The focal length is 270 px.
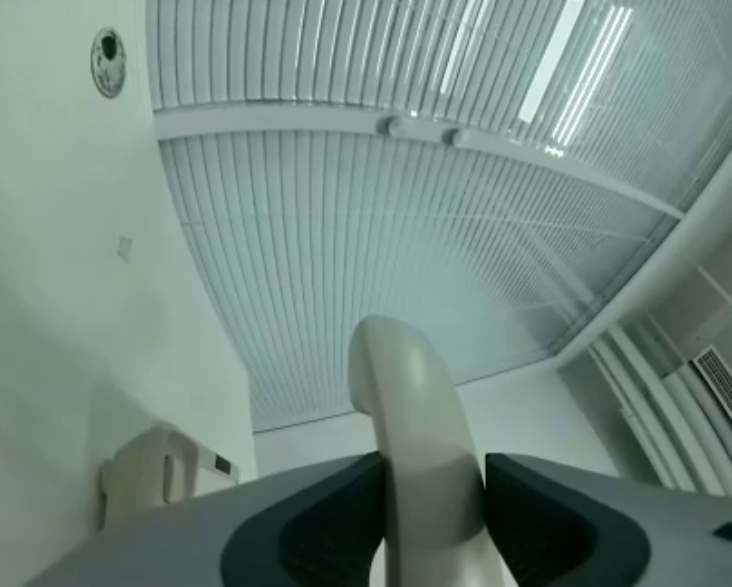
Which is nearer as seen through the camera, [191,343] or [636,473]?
[191,343]

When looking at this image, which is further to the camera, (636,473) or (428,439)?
(636,473)

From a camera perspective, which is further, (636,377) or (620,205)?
(636,377)

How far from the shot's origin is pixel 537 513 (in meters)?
0.048

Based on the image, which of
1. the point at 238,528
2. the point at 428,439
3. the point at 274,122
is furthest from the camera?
the point at 274,122

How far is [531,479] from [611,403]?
2.190m

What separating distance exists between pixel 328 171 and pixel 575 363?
2066 millimetres

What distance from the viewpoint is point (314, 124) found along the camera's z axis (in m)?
0.375

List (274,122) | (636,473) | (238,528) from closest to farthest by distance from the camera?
(238,528) → (274,122) → (636,473)

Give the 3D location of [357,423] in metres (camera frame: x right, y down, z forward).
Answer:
(-0.054, 0.562, 1.136)

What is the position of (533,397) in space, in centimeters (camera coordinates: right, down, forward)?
(102.9, 65.8, 141.4)

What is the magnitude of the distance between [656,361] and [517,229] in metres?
1.828

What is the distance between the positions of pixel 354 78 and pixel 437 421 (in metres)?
0.433

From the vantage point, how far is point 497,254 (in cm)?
67.5

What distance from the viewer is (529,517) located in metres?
0.051

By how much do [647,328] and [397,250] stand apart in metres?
2.059

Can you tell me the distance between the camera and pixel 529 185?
52.7 cm

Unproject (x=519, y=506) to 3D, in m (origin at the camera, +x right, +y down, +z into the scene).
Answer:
(0.040, 0.061, 0.056)

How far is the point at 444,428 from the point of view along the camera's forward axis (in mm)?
89

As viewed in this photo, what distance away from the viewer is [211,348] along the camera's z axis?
0.533 m

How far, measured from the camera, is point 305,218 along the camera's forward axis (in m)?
0.506

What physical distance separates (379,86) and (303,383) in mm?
846

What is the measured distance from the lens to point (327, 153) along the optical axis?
0.430m
